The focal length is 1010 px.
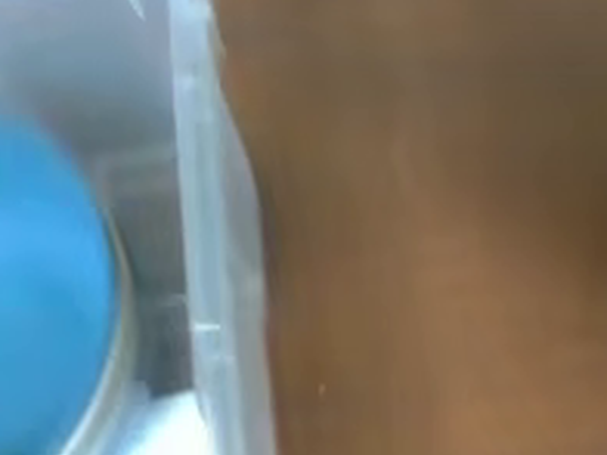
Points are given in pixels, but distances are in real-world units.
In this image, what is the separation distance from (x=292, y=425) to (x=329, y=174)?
114 mm

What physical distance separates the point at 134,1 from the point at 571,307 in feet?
0.670

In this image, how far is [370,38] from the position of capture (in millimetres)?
479

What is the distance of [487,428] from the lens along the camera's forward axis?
15.38 inches

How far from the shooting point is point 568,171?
0.428 metres

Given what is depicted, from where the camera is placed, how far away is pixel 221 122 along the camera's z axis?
1.094 ft

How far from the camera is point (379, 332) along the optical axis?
41.8cm

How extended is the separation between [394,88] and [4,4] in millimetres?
176

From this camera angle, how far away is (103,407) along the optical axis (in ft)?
1.097

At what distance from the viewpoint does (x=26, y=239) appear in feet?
1.310

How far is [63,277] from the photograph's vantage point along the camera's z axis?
40.4 cm

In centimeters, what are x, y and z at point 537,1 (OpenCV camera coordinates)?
(11.1, -10.7, 46.7)

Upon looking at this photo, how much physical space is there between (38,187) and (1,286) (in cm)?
6.1

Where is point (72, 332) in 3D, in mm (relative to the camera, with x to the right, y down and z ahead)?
(-88, 41, 408)

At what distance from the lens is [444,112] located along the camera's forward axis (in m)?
0.454

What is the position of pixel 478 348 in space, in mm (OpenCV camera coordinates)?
(72, 49, 405)
